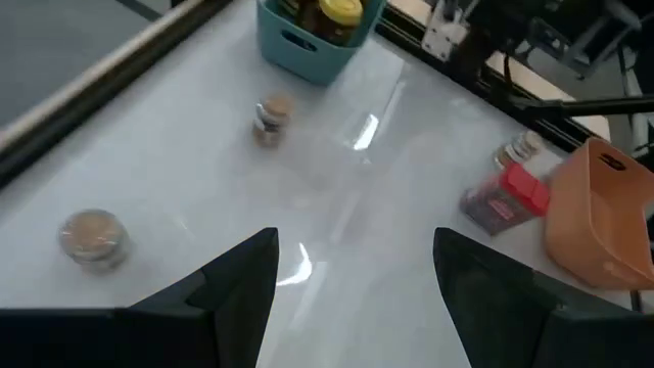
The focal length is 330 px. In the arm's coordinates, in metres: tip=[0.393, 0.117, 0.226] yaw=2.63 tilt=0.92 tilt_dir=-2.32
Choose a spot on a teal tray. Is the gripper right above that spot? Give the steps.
Teal tray: pixel (318, 30)
Going straight down, the gripper lands at: (265, 331)
Gap right in the image: about 0.020 m
Gap up in the image: about 0.334 m
Image right, in the arm's axes = (cos(yaw), sin(yaw)) = (cos(2.63), sin(2.63)) = (-0.872, 0.490)
Image up, in the arm's axes = (-sin(yaw), cos(yaw)) = (-0.490, -0.872)
Move = gap right * image right + gap up * image up = 0.020 * (-0.872, 0.490) + 0.334 * (-0.490, -0.872) = (-0.181, -0.281) m
Target = tip + move = (0.393, 0.117) + (-0.181, -0.281) = (0.212, -0.164) m
Distance to move = sqrt((-0.181)^2 + (-0.281)^2) = 0.334 m
Lined up (within 0.02 m)? 0.334 >= 0.02, so no
